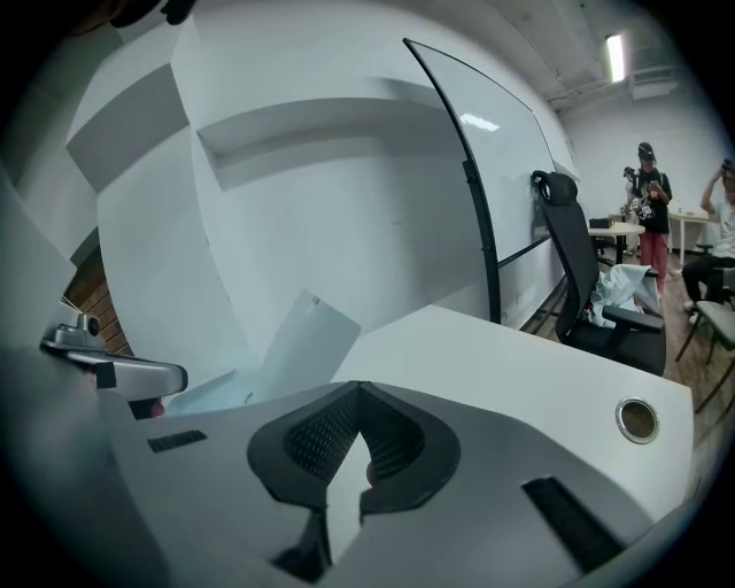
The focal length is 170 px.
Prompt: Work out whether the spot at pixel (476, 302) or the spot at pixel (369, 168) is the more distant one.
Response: the spot at pixel (476, 302)

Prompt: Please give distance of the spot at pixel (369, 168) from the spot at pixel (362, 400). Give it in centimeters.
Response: 74.7 cm

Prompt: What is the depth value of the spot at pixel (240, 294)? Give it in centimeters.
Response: 51.4 cm

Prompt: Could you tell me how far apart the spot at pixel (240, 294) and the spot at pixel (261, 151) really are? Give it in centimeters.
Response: 51.5 cm

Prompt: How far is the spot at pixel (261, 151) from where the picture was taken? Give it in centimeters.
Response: 45.4 cm

